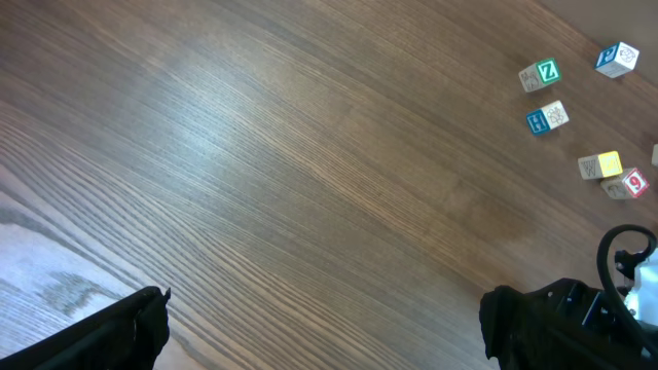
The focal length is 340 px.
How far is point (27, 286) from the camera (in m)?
0.350
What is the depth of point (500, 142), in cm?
44.1
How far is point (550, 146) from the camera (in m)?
0.451
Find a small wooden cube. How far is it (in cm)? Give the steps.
Location: (624, 186)
Edge pixels: (620, 175), (632, 198)
Span in the image = √((632 − 620)² + (198 − 175)²) = 26 px
True span ≈ 3.4 cm
Depth = focal length × true span / span in the image = 340 × 3.4 / 26 = 44.5 cm
